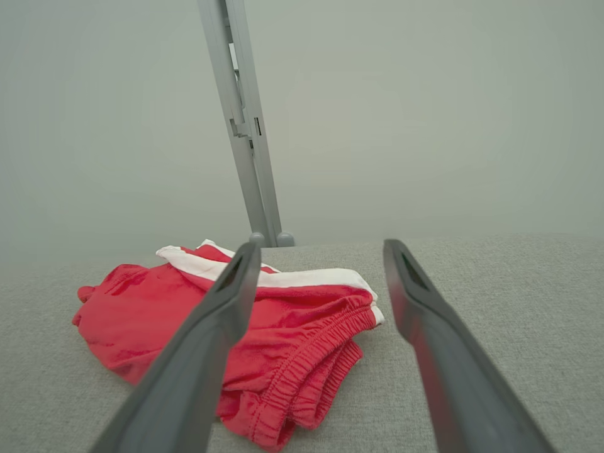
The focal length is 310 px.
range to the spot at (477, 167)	598 mm
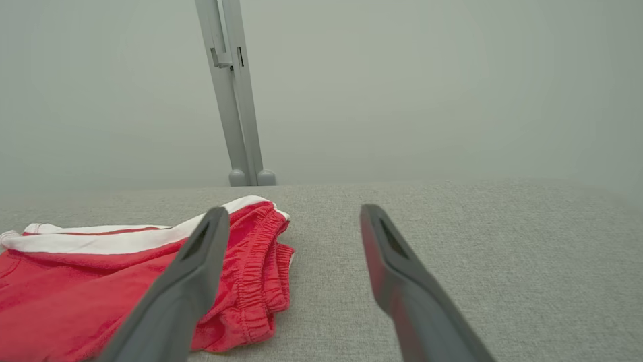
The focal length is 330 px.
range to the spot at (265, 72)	628 mm
